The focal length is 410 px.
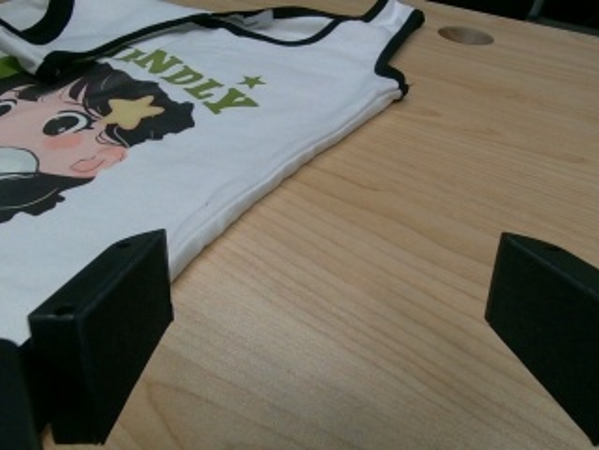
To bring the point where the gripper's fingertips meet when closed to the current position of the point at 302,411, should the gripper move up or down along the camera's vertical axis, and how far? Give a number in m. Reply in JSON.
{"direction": "down", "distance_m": 0.048}

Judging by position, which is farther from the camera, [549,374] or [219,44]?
[219,44]

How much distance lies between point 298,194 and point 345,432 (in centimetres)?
10.7

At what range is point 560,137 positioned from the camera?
246 millimetres

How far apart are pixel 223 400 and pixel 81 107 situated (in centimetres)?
19.4

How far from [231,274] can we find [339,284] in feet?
0.135

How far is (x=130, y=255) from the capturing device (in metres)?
0.082

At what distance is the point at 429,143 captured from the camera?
231mm

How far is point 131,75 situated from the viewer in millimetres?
264

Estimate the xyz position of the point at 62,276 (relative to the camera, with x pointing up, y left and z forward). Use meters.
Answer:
(-0.019, 0.086, 0.145)

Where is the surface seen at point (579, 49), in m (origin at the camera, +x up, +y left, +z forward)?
(0.155, -0.247, 0.361)

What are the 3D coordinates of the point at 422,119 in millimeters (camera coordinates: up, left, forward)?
(65, -75, 251)

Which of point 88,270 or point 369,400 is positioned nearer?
point 88,270

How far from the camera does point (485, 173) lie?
0.213 m

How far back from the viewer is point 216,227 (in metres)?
0.168

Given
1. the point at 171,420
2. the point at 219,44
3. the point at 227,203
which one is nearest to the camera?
the point at 171,420

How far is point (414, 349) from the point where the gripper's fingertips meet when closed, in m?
0.053

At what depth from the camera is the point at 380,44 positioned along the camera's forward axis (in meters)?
0.321

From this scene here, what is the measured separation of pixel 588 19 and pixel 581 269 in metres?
1.919

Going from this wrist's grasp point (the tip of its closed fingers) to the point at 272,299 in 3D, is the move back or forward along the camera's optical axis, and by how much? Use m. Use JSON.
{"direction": "forward", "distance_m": 0.035}

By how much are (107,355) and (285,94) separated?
8.58 inches

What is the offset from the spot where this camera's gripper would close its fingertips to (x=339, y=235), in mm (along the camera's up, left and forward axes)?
(2, -10, 61)

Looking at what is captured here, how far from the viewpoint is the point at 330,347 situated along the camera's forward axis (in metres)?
0.135

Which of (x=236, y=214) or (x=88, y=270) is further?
(x=236, y=214)

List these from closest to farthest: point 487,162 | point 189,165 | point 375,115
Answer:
point 189,165, point 487,162, point 375,115

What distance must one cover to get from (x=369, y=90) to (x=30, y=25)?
27.8cm

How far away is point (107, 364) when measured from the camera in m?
0.068
